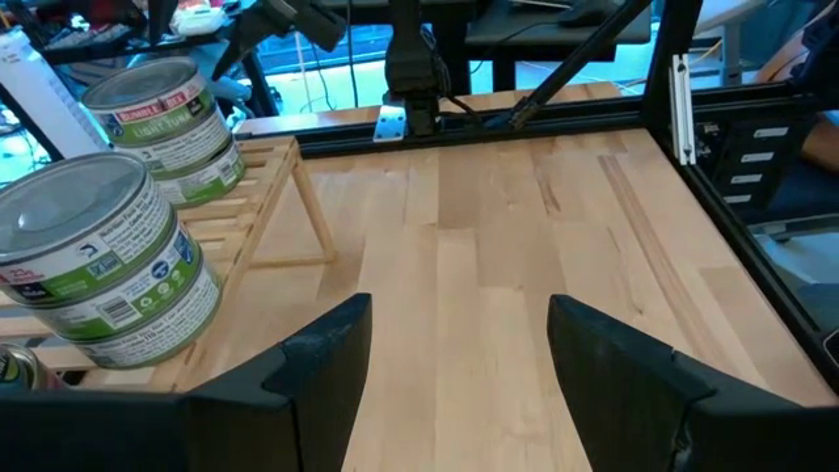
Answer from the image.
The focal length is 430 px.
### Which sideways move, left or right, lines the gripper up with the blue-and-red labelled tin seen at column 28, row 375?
Left.

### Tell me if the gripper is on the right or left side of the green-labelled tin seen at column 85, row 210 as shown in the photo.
Right.

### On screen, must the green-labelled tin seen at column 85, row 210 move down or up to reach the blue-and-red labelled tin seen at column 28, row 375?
Down.

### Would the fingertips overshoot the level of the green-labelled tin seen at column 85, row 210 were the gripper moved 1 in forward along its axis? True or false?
False.

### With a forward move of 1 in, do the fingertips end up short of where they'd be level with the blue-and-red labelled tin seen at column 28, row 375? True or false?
True.

